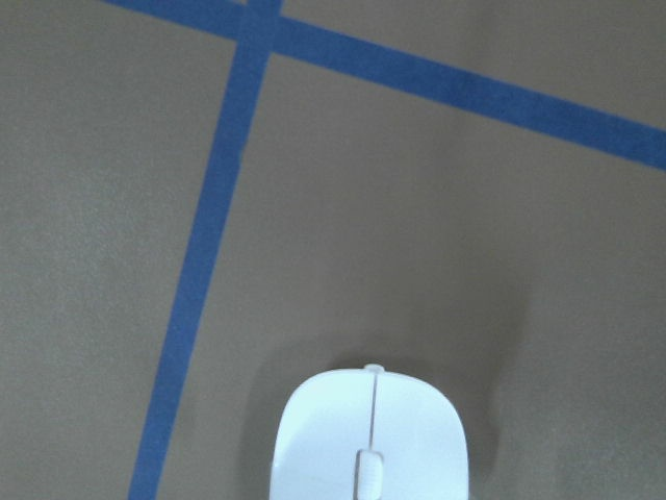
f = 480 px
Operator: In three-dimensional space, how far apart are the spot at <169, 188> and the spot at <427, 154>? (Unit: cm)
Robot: approximately 8.0 cm
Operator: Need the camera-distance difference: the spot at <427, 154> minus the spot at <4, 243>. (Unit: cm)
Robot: approximately -2.2 cm
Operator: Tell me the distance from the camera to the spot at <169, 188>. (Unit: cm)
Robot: approximately 15.2 cm
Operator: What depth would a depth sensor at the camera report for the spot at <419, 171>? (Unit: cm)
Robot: approximately 14.2 cm
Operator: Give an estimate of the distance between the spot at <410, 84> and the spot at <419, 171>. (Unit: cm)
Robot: approximately 2.4 cm
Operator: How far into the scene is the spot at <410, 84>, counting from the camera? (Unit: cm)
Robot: approximately 13.7 cm
